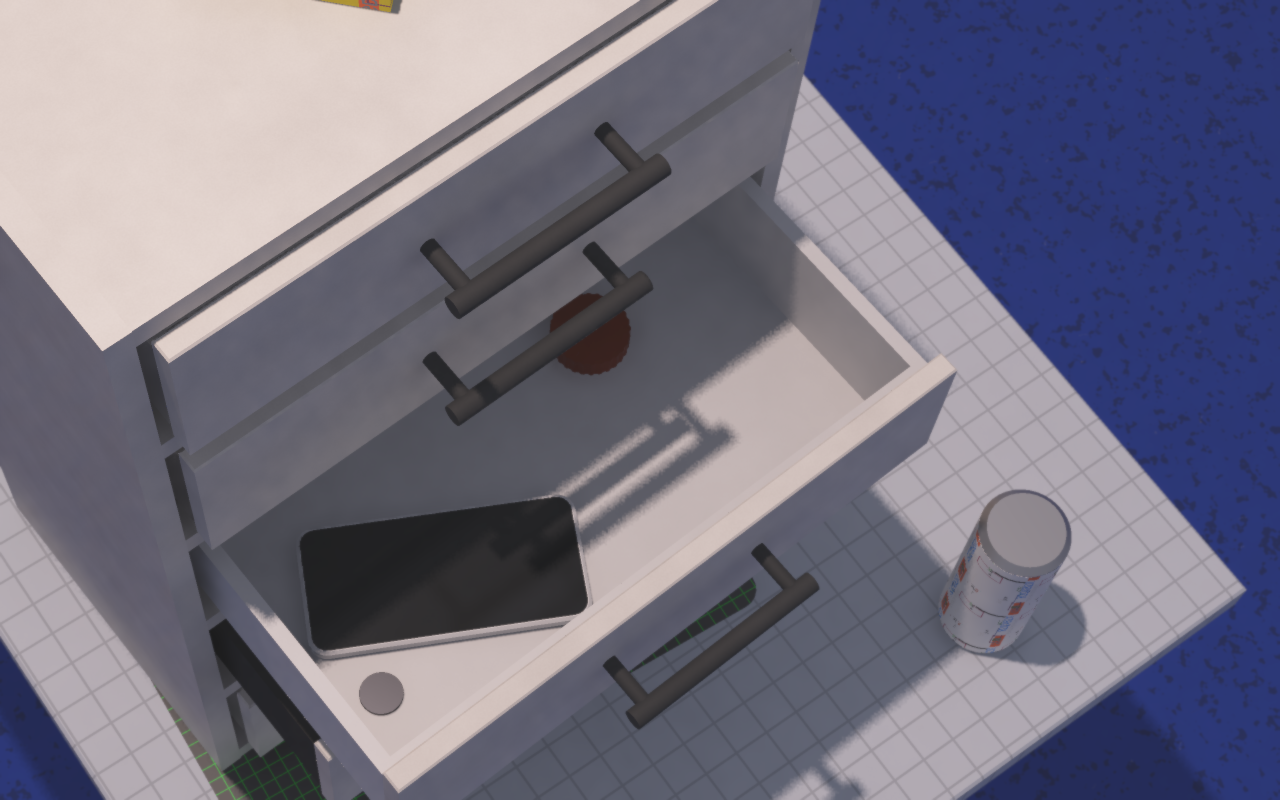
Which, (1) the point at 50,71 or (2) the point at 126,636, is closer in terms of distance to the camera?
(1) the point at 50,71

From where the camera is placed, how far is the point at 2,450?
1371 millimetres

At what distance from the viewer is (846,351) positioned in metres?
1.28

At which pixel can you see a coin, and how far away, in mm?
(381, 693), 1204 mm

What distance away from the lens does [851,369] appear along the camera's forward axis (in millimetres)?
1285

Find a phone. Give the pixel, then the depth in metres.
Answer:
[442,576], 1.226 metres

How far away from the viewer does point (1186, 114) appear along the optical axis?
94.76 inches

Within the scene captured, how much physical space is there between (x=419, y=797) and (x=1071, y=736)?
1105mm

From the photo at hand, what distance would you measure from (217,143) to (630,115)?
19.1cm

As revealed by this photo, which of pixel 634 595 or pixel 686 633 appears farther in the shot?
pixel 686 633

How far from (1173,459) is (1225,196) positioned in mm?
292

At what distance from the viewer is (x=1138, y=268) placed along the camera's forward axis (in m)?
2.33

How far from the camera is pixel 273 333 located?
0.99 metres

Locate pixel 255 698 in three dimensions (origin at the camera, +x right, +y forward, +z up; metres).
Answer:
(-0.204, 1.300, -0.158)

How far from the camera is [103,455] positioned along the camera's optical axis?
1080 millimetres

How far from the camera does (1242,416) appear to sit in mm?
2267

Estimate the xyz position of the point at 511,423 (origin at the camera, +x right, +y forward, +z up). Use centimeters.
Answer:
(-6.7, 127.4, -1.2)

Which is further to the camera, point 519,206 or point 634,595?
point 634,595

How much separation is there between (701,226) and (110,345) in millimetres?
471
